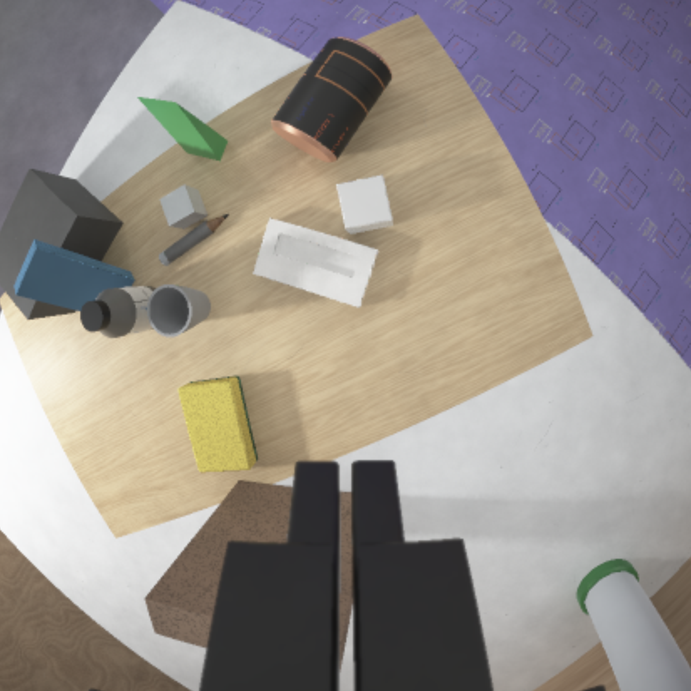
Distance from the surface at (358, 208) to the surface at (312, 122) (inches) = 3.5
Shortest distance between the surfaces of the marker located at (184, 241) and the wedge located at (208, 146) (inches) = 2.5
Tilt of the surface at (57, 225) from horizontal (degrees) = 0
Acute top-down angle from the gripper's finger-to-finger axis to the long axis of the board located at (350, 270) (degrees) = 19
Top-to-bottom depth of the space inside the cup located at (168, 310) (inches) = 2.3
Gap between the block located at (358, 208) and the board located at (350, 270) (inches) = 0.3
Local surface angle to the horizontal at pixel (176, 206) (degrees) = 0
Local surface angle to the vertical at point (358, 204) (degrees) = 90
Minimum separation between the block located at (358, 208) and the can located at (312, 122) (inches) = 1.0
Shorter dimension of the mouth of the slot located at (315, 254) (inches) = 0.8
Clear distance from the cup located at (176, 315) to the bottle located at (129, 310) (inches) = 0.5
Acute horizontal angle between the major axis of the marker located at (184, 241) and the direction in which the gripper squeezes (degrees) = 28
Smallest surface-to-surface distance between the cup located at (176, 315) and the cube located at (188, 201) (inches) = 2.6
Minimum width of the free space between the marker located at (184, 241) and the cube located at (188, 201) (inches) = 0.3
